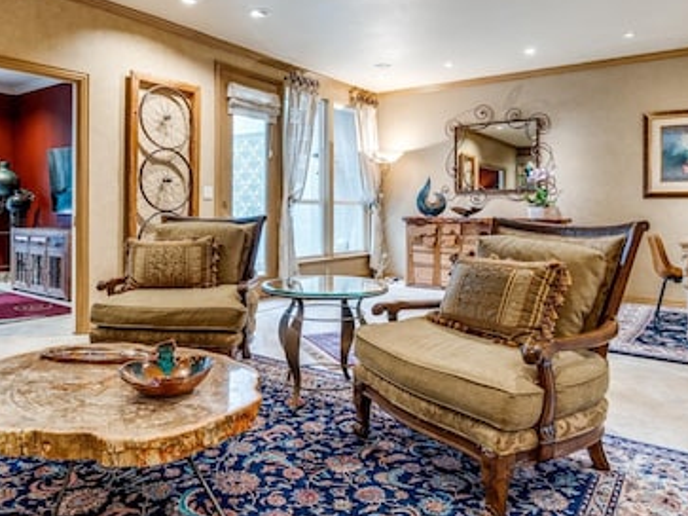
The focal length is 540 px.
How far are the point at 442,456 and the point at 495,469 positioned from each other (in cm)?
52

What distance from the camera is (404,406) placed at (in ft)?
7.08

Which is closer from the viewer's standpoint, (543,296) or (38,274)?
(543,296)

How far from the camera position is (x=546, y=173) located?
637 centimetres

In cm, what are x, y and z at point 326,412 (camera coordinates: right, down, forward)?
(-9, 77, 276)

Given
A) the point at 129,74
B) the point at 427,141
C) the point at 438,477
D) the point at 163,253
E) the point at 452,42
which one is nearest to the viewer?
the point at 438,477

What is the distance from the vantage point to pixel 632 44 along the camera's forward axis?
211 inches

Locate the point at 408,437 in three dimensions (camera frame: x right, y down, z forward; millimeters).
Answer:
(282, 794, 2489)

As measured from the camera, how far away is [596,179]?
6.13 meters

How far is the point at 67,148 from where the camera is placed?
21.7 feet

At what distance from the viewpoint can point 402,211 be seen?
7491mm

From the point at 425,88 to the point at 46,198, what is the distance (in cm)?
530

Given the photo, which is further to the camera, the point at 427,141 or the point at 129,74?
the point at 427,141

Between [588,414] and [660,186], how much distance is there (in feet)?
15.2

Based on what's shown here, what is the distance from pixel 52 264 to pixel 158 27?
2968 millimetres

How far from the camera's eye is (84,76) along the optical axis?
400cm

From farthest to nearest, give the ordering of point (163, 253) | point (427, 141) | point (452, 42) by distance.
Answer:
point (427, 141) → point (452, 42) → point (163, 253)

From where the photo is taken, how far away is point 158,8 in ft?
13.9

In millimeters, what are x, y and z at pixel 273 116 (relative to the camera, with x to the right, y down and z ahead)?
(-777, -1557, 5820)

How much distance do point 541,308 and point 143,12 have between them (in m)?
3.94

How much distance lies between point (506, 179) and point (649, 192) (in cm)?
151

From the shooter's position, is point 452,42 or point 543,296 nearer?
point 543,296

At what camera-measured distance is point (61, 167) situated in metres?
6.68
